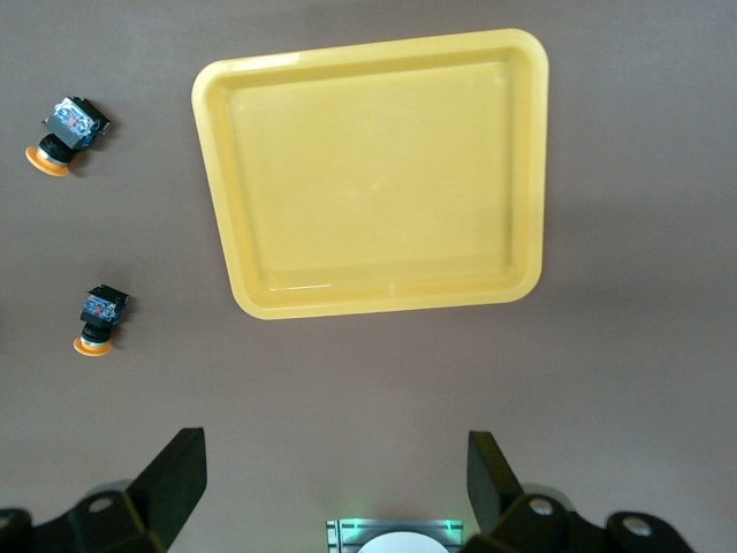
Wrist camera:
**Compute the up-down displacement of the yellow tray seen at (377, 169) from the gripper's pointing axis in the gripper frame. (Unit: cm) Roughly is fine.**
About 14 cm up.

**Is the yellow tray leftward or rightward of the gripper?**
I'm going with right.

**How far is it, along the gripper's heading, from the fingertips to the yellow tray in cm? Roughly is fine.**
32 cm.

